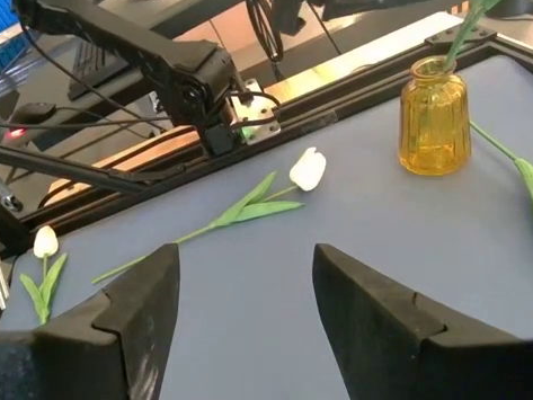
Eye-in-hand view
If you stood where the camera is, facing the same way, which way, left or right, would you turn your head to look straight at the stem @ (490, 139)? right
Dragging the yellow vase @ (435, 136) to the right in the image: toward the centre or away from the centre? away from the centre
